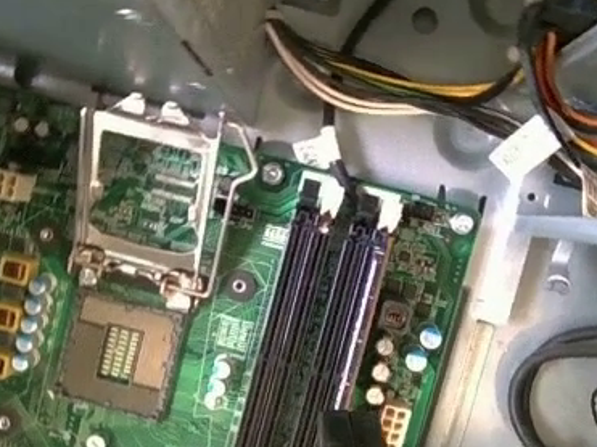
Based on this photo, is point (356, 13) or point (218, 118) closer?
point (218, 118)

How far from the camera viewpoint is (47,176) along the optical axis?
9.31 inches

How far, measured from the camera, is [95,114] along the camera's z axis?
214 millimetres

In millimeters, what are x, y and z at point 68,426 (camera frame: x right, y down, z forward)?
(-88, 78, 240)

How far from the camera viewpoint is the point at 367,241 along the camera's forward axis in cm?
22.9

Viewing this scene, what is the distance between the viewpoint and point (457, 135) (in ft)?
0.800

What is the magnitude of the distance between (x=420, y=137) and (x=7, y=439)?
197 mm

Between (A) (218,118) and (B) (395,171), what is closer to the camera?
(A) (218,118)

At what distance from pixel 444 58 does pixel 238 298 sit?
0.390ft

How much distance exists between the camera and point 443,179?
0.801 ft

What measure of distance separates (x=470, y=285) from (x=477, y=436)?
0.063 m

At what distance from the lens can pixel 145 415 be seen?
23.6 centimetres

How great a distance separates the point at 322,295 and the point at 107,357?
0.085 meters

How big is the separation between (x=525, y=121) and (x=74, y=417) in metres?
0.204

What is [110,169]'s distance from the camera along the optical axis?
0.775ft

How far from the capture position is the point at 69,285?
23.8 centimetres

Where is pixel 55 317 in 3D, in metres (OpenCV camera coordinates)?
(-0.091, 0.036, 0.238)

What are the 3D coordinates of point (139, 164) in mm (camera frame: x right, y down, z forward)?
(-59, -21, 237)

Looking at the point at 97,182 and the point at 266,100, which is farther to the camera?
the point at 266,100

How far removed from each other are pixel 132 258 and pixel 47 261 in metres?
0.035

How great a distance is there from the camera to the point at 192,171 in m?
0.236
